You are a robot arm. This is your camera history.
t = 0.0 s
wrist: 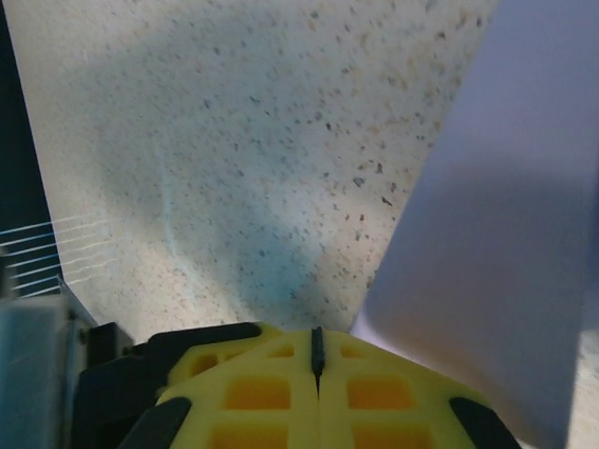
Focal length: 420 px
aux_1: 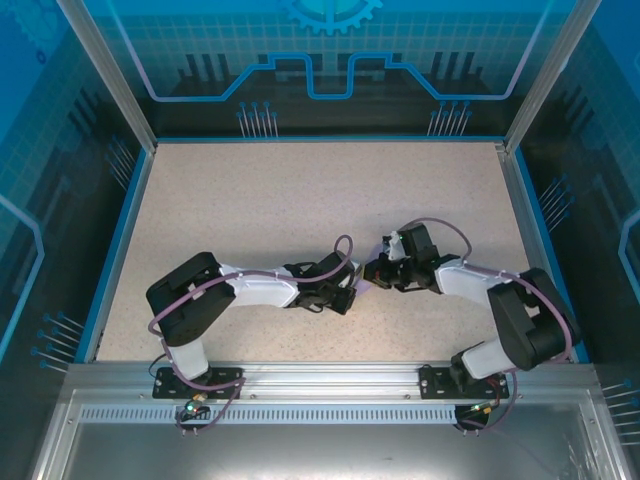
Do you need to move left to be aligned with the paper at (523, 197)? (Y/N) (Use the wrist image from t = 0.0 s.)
N.
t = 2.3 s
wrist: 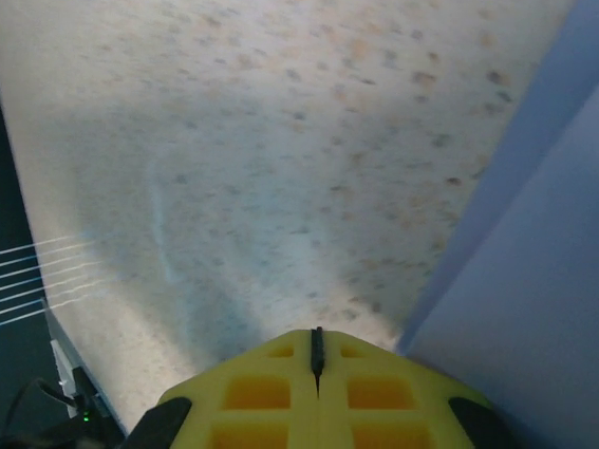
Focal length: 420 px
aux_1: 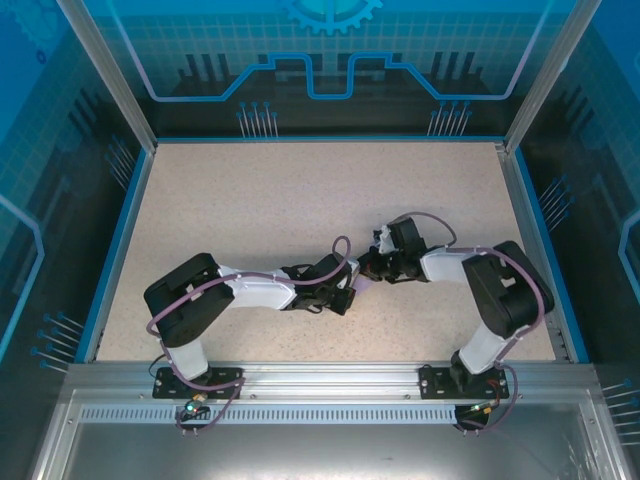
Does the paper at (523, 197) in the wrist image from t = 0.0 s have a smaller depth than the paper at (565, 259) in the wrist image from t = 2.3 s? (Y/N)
N.
